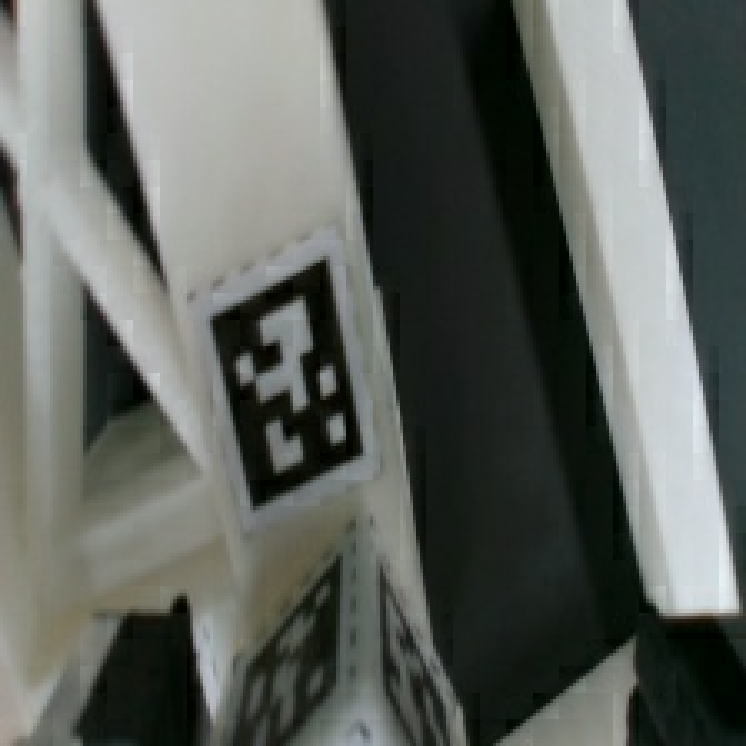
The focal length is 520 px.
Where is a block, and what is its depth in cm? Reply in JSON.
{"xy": [348, 664], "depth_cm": 6.7}
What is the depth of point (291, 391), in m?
0.087
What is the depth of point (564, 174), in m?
0.172
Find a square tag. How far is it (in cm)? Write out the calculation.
Location: (294, 411)
Edge pixels: (215, 390), (362, 364)
Apparent size = sqrt((362 - 215)**2 + (390 - 364)**2) = 149 px
Actual size ~ 2.4 cm
Distance from the camera = focal length * actual size / apparent size = 520 * 2.4 / 149 = 8.4 cm
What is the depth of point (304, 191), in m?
0.082
